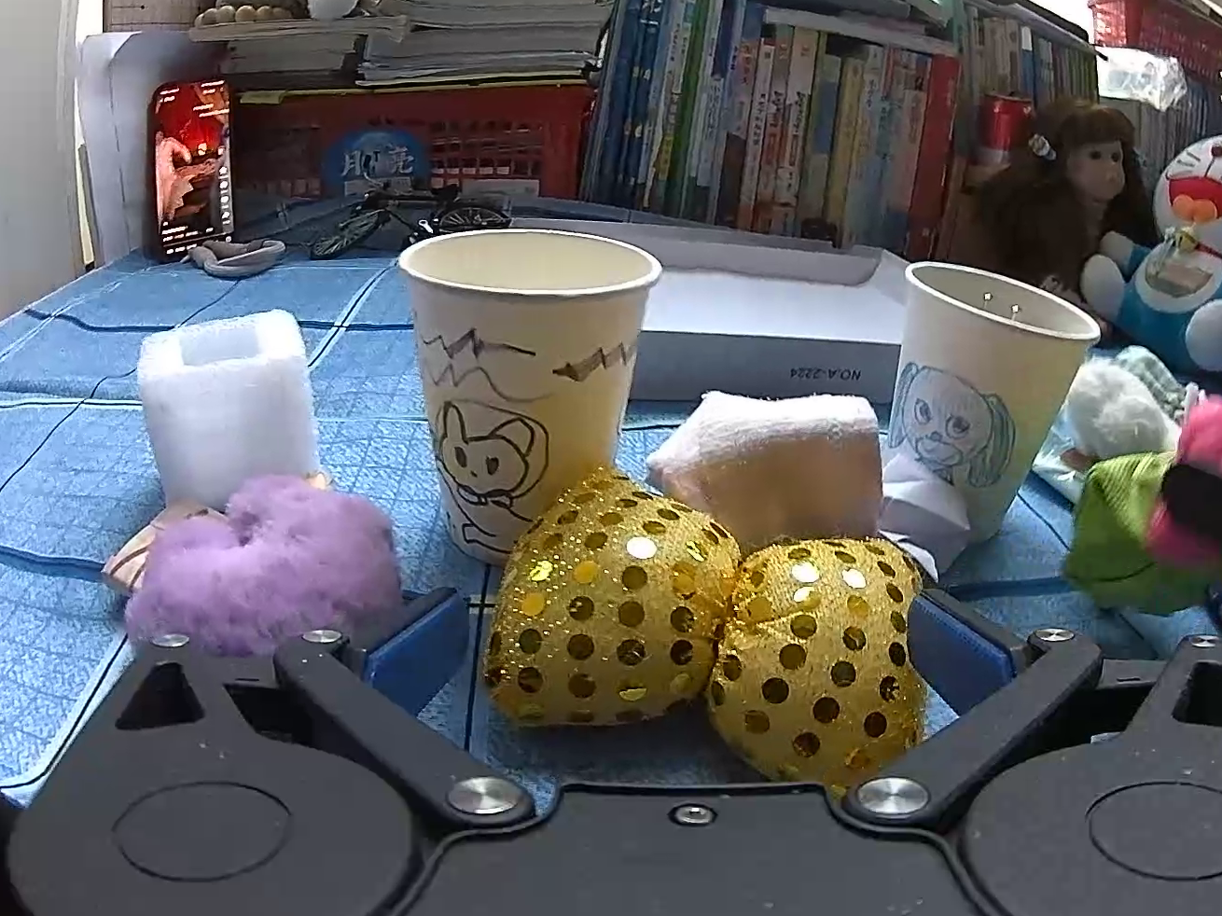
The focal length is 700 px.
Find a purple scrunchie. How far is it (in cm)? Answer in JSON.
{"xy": [257, 556], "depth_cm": 14.3}
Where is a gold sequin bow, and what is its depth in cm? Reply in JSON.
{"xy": [697, 631], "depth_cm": 15.5}
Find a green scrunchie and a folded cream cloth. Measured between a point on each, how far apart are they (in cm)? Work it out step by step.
Green scrunchie: pixel (1117, 528), depth ≈ 17.8 cm
Folded cream cloth: pixel (781, 463), depth ≈ 20.5 cm
Gap in the image plane ≈ 10.2 cm
Depth gap = 20.5 - 17.8 = 2.7 cm
Straight-line distance = √(gap in the image plane² + depth gap²) = √(10.2² + 2.7²) = 10.6 cm
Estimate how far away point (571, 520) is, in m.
0.173
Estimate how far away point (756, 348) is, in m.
0.314
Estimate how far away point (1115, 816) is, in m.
0.050
